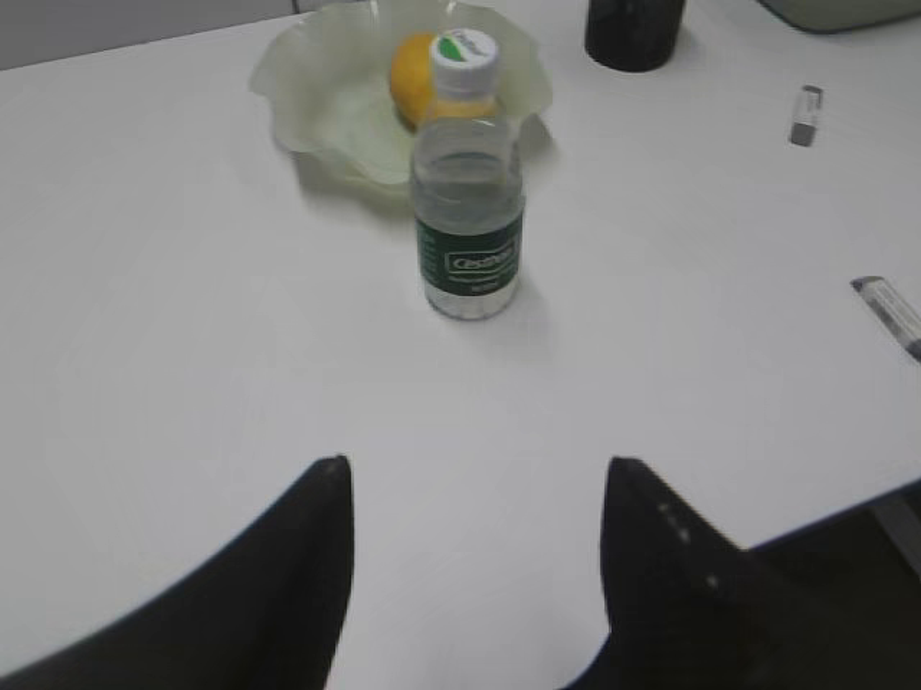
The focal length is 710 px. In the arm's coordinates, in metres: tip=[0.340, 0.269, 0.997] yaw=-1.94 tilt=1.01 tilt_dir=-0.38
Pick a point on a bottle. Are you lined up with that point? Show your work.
Bottle: pixel (465, 180)
Where the gripper would land, going straight down: below the picture
Error right in the picture: about 0.001 m
Error up in the picture: about 0.218 m
Picture right, in the arm's axes = (cos(yaw), sin(yaw)) = (cos(-1.94), sin(-1.94)) = (-0.361, -0.933)
Picture up, in the arm's axes = (-sin(yaw), cos(yaw)) = (0.933, -0.361)
Move = error right * picture right + error up * picture up = 0.001 * (-0.361, -0.933) + 0.218 * (0.933, -0.361) = (0.203, -0.080) m
Goal = tip + move = (0.340, 0.269) + (0.203, -0.080) = (0.543, 0.189) m
Length of the move = sqrt(0.203^2 + (-0.080)^2) = 0.218 m
Lined up (within 0.02 m)? 0.218 >= 0.02, so no
